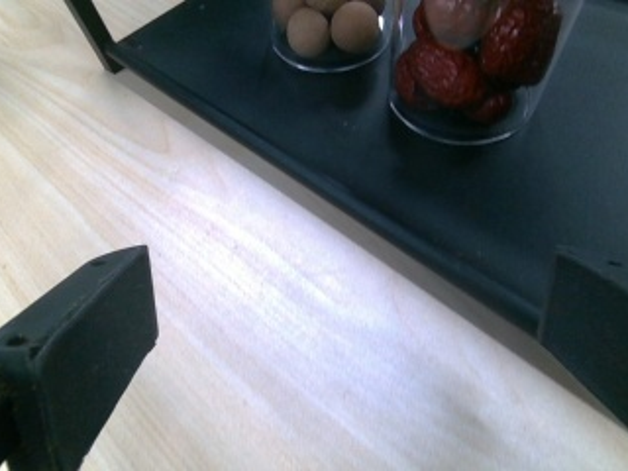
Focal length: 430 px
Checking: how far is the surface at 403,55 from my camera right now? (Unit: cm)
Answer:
The surface at 403,55 has a depth from the camera of 17.4 cm.
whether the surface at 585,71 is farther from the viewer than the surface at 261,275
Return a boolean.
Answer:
True
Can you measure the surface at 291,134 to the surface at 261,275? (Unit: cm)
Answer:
The vector from the surface at 291,134 to the surface at 261,275 has a length of 6.7 cm.
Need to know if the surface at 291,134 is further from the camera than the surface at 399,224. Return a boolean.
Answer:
True
